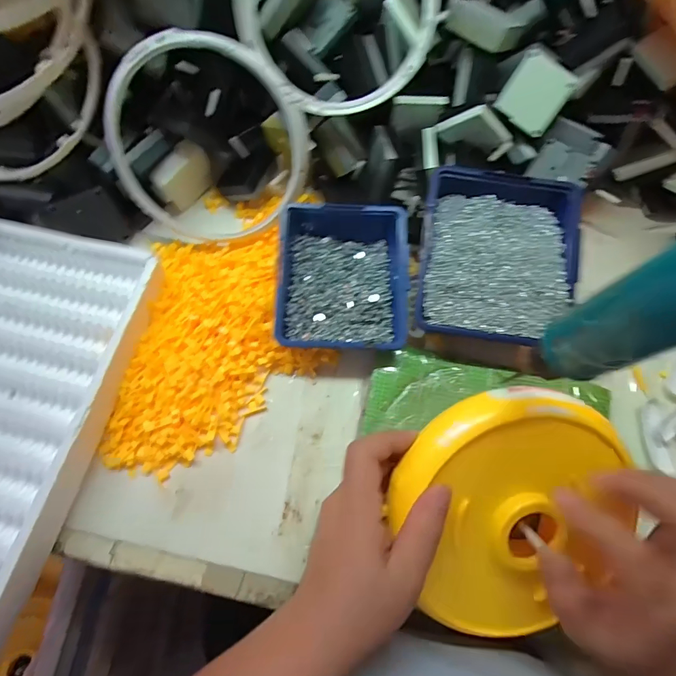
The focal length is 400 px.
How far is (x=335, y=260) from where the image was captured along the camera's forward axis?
408 millimetres

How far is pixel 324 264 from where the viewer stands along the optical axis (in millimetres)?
404

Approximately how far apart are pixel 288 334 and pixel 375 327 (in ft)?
0.274

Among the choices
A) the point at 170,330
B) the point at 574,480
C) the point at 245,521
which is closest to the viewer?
the point at 574,480

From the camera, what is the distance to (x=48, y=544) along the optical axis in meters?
0.314

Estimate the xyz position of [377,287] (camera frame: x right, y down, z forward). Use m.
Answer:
(0.039, -0.051, 0.395)

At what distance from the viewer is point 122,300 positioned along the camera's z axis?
372 millimetres

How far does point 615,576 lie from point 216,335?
342mm

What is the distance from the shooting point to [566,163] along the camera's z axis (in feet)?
1.337

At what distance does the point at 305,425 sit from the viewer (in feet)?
1.230

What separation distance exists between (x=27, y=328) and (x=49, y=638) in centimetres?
34.4

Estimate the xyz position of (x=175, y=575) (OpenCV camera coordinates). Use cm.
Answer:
(-13.5, 19.7, 33.0)

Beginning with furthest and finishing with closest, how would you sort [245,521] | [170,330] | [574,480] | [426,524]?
[170,330], [245,521], [574,480], [426,524]

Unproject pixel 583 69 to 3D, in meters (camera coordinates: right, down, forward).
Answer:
(0.234, -0.256, 0.378)

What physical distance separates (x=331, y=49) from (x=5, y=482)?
1.643 ft

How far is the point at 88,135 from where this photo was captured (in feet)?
1.284

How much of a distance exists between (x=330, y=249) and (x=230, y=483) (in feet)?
0.805

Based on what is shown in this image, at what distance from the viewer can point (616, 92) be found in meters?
0.391

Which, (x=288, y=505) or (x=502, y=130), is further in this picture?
(x=502, y=130)

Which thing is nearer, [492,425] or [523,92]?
[492,425]

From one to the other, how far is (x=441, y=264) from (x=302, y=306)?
0.137 m

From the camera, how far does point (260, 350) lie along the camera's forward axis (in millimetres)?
385

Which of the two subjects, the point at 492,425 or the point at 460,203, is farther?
the point at 460,203
